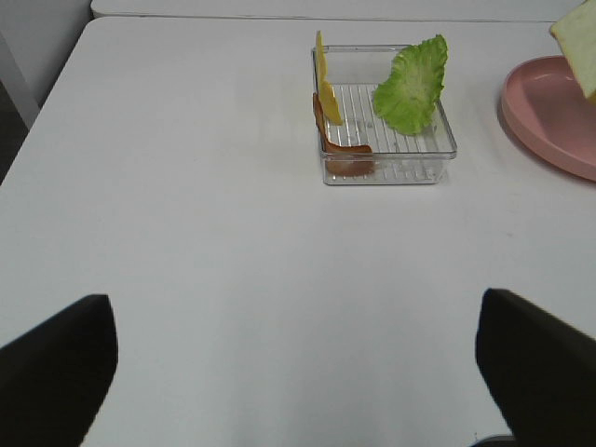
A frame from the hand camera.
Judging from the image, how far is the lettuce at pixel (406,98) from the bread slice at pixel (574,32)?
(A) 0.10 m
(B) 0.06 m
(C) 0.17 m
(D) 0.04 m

C

